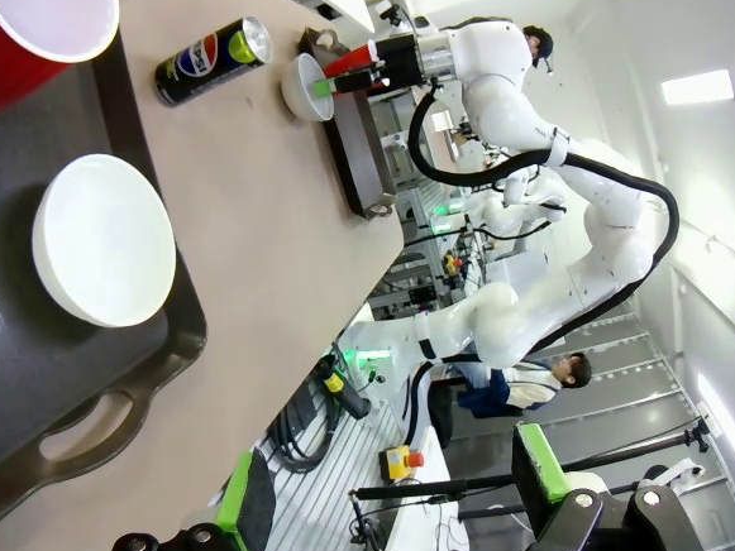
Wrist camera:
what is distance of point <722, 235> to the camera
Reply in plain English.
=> Its depth is about 2.815 meters.
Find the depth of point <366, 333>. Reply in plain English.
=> Roughly 1.172 meters.
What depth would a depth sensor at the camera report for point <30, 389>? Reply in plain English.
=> Estimated at 0.236 meters.
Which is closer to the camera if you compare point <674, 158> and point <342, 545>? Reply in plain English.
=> Point <342, 545> sits closer.
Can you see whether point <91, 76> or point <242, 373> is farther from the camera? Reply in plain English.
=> Point <242, 373> is farther.
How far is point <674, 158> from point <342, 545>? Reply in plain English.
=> Close to 3.898 meters.
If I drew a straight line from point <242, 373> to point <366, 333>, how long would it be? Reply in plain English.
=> Close to 0.713 meters.
